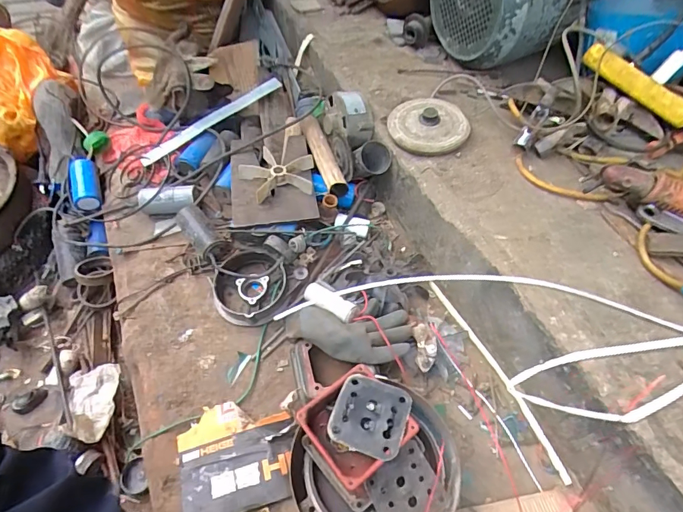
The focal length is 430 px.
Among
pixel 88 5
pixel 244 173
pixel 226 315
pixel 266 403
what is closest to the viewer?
pixel 266 403

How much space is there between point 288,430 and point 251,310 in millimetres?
209

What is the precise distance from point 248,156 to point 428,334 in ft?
1.663

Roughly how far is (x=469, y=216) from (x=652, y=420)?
33.8cm

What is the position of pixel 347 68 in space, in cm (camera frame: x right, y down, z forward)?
(1.3, -41.4, 95.7)

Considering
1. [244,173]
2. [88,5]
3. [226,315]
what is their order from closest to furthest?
[226,315] < [244,173] < [88,5]

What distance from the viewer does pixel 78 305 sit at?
36.61 inches

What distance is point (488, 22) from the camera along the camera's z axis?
30.81 inches

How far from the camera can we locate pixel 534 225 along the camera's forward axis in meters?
0.643

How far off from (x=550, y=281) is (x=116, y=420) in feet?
2.481

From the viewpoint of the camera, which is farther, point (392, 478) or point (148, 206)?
point (148, 206)

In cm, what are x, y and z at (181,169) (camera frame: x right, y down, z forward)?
(-34.5, -18.6, 93.4)

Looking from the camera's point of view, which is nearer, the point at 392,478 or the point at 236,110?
the point at 392,478

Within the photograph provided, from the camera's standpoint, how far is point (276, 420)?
61.0 cm

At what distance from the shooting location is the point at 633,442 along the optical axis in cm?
46.7

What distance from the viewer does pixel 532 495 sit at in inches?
22.33

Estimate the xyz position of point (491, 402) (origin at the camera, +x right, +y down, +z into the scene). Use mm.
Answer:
(223, 218, 647)

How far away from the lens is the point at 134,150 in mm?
999

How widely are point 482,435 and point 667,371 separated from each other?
24.3 cm

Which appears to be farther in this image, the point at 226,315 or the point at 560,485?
the point at 226,315

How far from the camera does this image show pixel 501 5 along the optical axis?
2.425 ft

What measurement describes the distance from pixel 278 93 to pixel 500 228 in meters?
0.653

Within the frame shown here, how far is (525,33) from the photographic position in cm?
76.8
